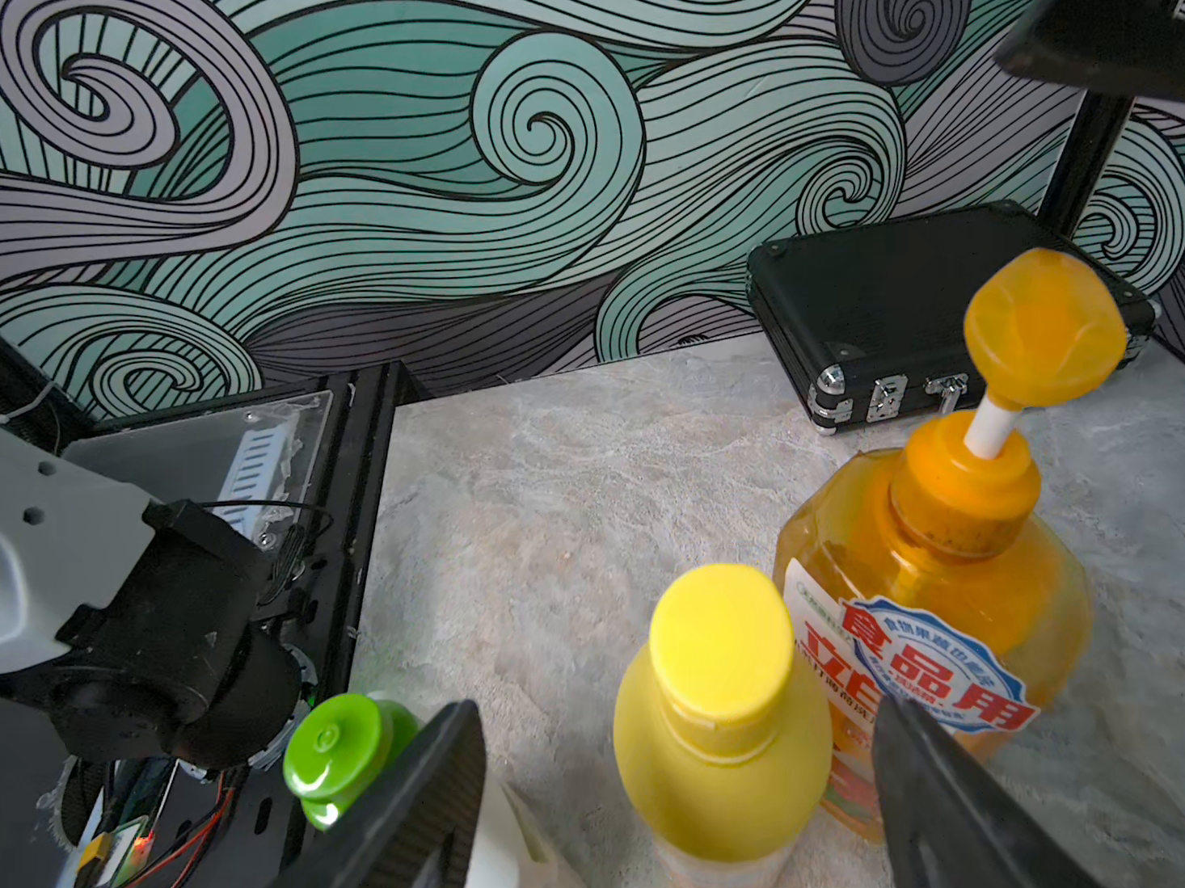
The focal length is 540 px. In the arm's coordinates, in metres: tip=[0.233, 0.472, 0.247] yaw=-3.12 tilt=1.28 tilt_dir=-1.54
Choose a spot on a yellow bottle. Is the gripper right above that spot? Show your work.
Yellow bottle: pixel (936, 596)
Spot straight below the gripper: (673, 770)
Gap right in the image ≈ 0.072 m
Gap up in the image ≈ 0.044 m
Image right, in the arm's axes = (cos(yaw), sin(yaw)) = (cos(-3.12), sin(-3.12)) = (-1.000, -0.022)
Image up, in the arm's axes = (-sin(yaw), cos(yaw)) = (0.022, -1.000)
Move = gap right * image right + gap up * image up = 0.072 * (-1.000, -0.022) + 0.044 * (0.022, -1.000) = (-0.071, -0.046) m
Target = tip + move = (0.233, 0.472) + (-0.071, -0.046) = (0.162, 0.426) m
Distance to move = sqrt((-0.071)^2 + (-0.046)^2) = 0.085 m
Lined up (within 0.02 m)? 0.085 >= 0.02, so no
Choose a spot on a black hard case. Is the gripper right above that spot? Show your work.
Black hard case: pixel (860, 296)
Spot straight below the gripper: (673, 770)
Gap right in the image ≈ 0.162 m
Gap up in the image ≈ 0.384 m
Image right, in the arm's axes = (cos(yaw), sin(yaw)) = (cos(-3.12), sin(-3.12)) = (-1.000, -0.022)
Image up, in the arm's axes = (-sin(yaw), cos(yaw)) = (0.022, -1.000)
Move = gap right * image right + gap up * image up = 0.162 * (-1.000, -0.022) + 0.384 * (0.022, -1.000) = (-0.154, -0.388) m
Target = tip + move = (0.233, 0.472) + (-0.154, -0.388) = (0.079, 0.084) m
Distance to move = sqrt((-0.154)^2 + (-0.388)^2) = 0.417 m
Lined up (within 0.02 m)? 0.417 >= 0.02, so no
